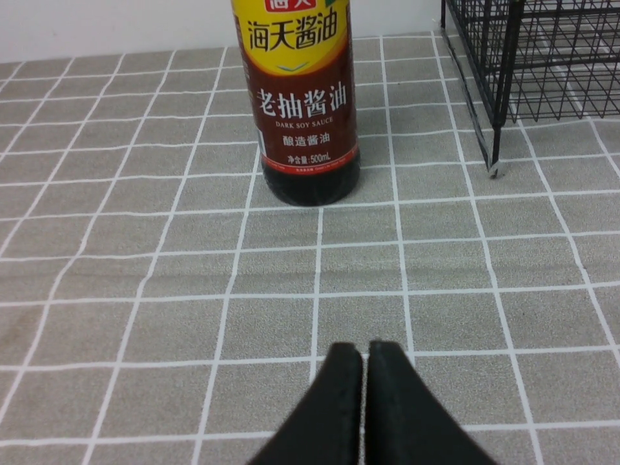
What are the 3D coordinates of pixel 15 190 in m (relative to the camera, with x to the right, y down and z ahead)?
(-0.200, -0.028, 0.415)

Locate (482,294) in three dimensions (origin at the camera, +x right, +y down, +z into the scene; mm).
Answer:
(91, 33, 303)

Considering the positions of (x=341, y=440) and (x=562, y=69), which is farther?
(x=562, y=69)

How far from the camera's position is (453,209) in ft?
1.175

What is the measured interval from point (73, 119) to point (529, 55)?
0.381 m

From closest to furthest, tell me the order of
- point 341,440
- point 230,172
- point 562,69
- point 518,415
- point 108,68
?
point 341,440 < point 518,415 < point 230,172 < point 562,69 < point 108,68

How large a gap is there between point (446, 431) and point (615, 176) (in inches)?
13.46

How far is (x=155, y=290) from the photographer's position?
33.1 centimetres

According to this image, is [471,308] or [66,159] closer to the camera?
[471,308]

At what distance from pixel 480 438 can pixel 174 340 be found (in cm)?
15.6

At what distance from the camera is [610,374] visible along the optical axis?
10.21 inches

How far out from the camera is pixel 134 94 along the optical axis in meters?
0.508

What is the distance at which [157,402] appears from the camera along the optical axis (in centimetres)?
27.5

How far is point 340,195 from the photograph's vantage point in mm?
373

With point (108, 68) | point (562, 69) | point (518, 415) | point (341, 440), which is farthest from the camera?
point (108, 68)

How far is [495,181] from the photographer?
375 millimetres

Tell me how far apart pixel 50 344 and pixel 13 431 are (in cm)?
4.8

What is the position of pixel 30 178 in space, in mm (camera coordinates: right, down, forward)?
(-194, -38, 425)

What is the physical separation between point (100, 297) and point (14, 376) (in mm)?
57

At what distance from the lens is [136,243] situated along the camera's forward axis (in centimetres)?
36.2

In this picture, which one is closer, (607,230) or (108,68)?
(607,230)

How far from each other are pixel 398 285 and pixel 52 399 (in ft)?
0.582

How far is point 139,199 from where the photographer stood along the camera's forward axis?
0.396 metres
